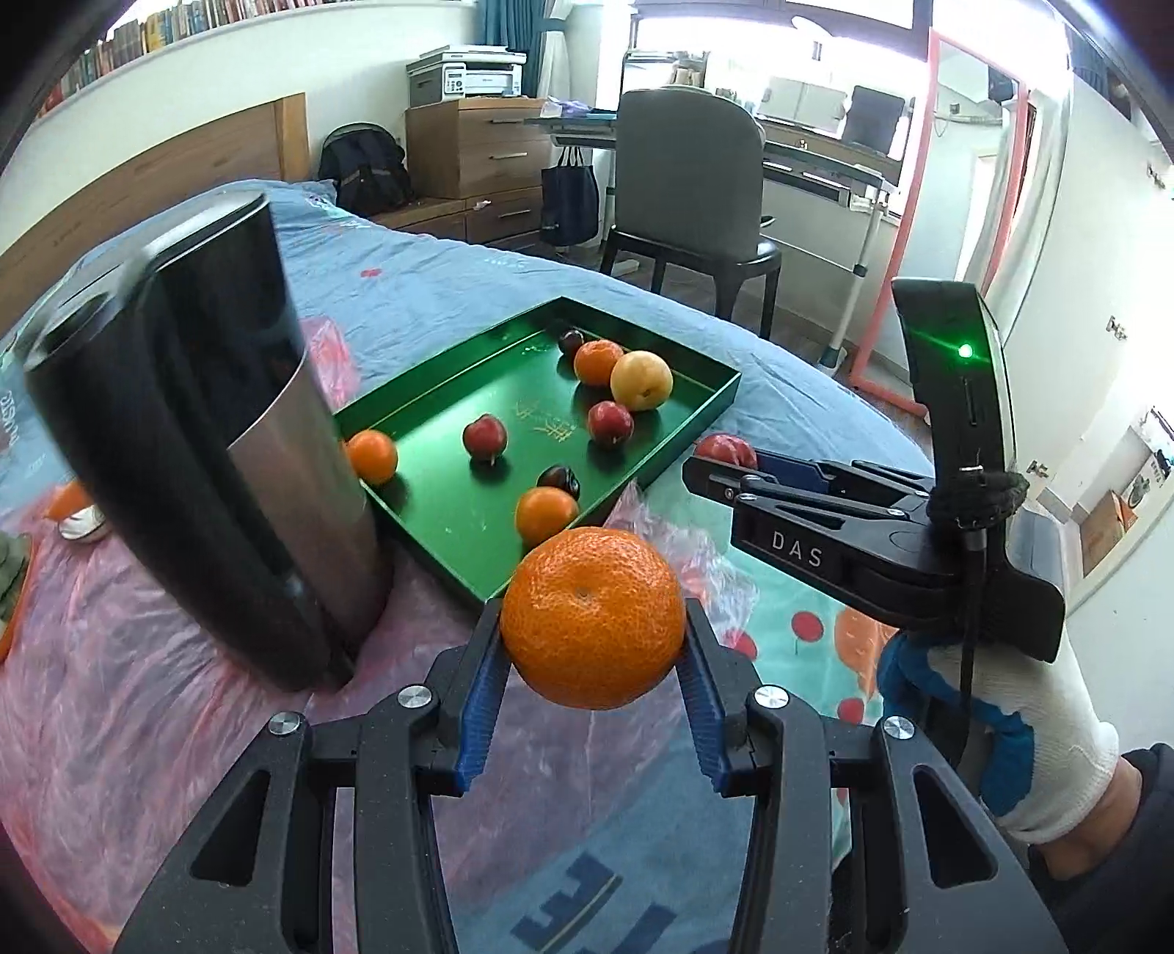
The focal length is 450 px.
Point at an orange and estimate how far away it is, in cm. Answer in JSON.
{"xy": [593, 607], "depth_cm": 9.2}
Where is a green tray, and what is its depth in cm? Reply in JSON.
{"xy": [450, 505], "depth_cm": 30.2}
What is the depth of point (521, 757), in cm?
18.7
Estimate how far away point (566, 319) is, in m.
0.476
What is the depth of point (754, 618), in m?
0.254
